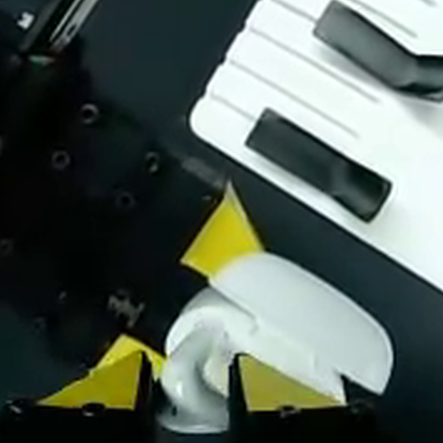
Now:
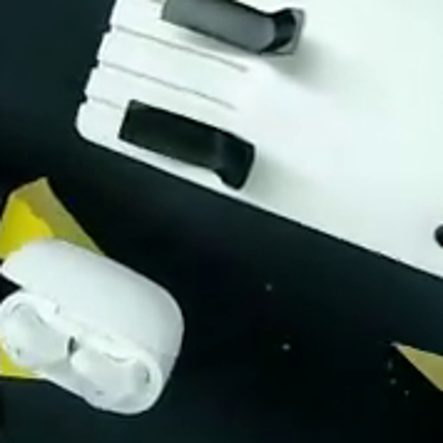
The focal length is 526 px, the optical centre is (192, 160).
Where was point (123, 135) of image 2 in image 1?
[248, 143]
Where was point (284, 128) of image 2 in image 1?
[405, 167]
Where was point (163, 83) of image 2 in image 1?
[294, 98]
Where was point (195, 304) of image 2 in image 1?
hidden
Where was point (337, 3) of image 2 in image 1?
out of view
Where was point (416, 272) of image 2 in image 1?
out of view
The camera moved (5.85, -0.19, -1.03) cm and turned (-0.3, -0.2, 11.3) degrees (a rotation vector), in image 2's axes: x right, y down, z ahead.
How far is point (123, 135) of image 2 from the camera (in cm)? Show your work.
Same point in image 1: (248, 143)
Lens distortion: small
With the camera's turn undone = (248, 143) rotated by (0.3, 0.2, -11.3) degrees = (245, 129)
Parallax in x = 245 - 123 = 122 px
Pixels from centre = 245 - 192 = 53 px
Depth = (focal length * move right - pixels from centre * move ahead) / parallax = (526 * 5.85 - 53 * (-1.03)) / 122 = (3077.1 - (-54.59)) / 122 = 3131.69 / 122 = 25.7 cm
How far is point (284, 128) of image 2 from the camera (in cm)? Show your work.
Same point in image 1: (405, 167)
Lens distortion: too large to triangulate
Depth by eye ~ 25.2 cm
